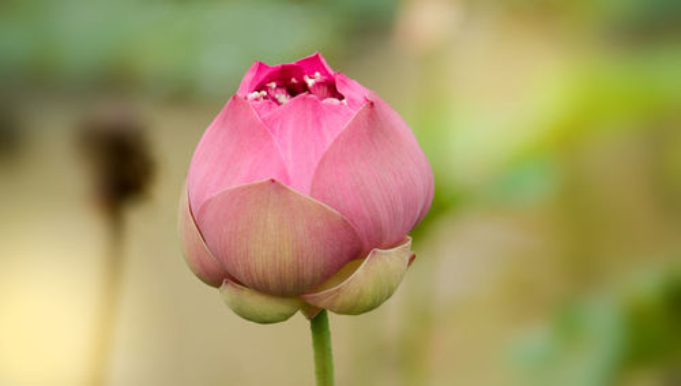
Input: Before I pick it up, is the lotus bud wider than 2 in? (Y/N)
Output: Y
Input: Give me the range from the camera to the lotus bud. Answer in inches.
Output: 17.0 in
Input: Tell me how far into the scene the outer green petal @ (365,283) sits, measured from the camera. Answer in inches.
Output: 17.7 in
